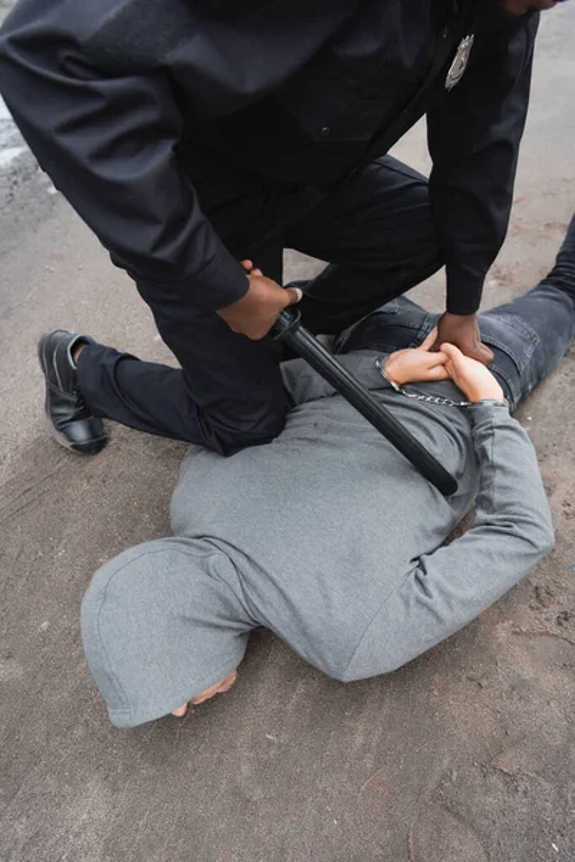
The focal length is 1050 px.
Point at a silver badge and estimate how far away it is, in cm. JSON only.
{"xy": [459, 62], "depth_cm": 146.8}
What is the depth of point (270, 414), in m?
1.830
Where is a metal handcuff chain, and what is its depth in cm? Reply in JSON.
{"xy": [414, 391], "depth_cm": 182.4}
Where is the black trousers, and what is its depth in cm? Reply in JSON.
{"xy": [329, 303], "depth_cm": 205.3}
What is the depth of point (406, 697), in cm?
165.0
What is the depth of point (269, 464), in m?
1.741
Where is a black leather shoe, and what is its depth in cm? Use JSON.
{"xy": [68, 394], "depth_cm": 205.1}
